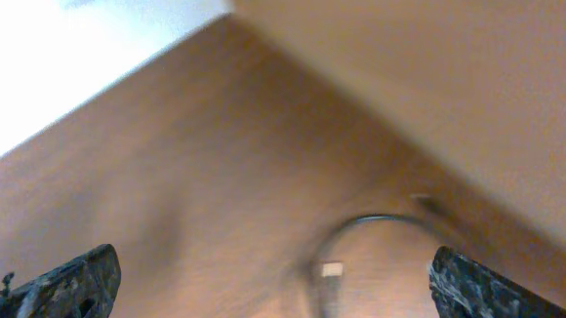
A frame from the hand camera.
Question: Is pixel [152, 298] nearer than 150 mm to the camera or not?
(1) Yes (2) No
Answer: (2)

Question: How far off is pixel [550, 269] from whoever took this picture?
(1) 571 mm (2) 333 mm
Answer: (2)

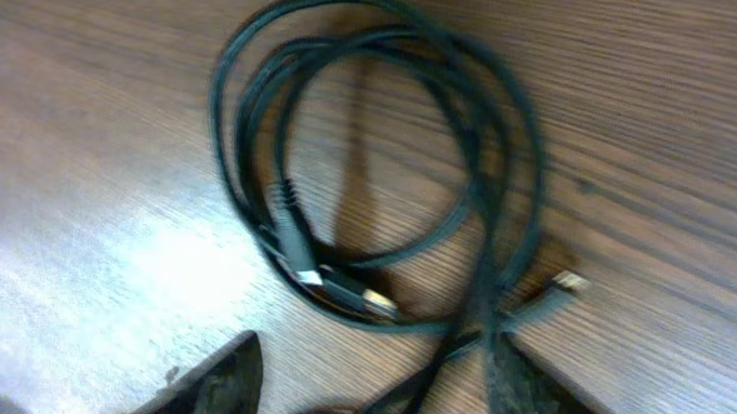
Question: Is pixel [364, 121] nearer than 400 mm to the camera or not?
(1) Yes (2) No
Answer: (1)

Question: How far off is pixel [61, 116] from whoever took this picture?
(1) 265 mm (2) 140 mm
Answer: (1)

